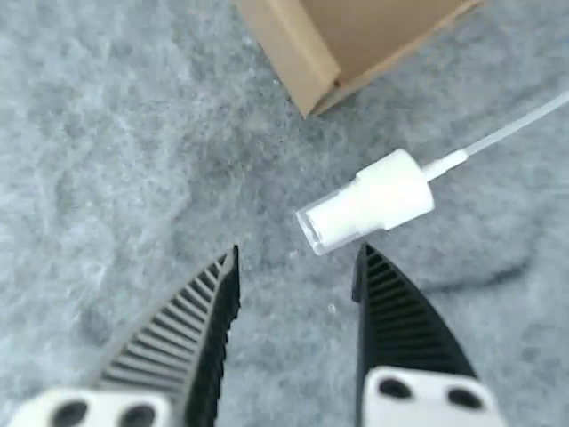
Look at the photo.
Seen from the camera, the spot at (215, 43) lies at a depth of 15 centimeters.
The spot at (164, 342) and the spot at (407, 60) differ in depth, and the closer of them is the spot at (164, 342).
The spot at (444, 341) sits 9 centimeters from the camera.
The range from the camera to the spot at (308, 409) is 15 centimeters.
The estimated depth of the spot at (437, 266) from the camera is 15 centimeters.
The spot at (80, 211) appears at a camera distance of 15 centimeters.
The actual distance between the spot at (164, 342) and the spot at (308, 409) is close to 9 centimeters.
